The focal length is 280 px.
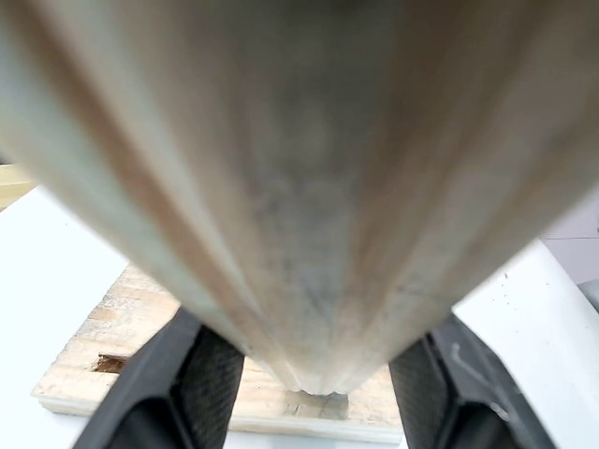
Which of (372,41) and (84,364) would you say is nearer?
(372,41)

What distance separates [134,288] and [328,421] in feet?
0.477

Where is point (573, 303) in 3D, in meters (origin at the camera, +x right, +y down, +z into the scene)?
(0.231, 0.050, 0.246)

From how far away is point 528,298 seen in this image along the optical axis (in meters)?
0.250

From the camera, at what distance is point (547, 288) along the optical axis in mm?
258

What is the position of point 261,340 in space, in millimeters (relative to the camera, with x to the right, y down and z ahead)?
(-11, 23, 68)

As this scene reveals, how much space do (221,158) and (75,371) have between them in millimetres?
178

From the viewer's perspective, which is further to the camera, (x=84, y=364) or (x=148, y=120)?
(x=84, y=364)

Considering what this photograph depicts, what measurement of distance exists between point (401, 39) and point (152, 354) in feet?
0.224

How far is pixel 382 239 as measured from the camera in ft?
0.149

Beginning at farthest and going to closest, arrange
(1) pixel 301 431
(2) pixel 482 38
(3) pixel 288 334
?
(1) pixel 301 431 > (3) pixel 288 334 > (2) pixel 482 38

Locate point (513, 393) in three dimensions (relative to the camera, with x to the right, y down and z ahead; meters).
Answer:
(0.039, 0.028, 0.054)

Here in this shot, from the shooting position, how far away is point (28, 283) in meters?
0.268

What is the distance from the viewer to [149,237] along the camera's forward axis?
4.7cm

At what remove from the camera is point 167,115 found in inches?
1.48

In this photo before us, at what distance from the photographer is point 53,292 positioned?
26.1cm

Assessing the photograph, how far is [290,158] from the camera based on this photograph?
0.038m

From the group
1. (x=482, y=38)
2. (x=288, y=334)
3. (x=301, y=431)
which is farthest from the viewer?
(x=301, y=431)

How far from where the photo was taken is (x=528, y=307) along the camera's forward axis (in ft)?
0.799

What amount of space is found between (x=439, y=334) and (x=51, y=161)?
75 mm

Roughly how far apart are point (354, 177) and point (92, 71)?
36 mm

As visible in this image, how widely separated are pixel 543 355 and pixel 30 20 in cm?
29.7

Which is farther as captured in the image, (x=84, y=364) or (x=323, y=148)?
(x=84, y=364)
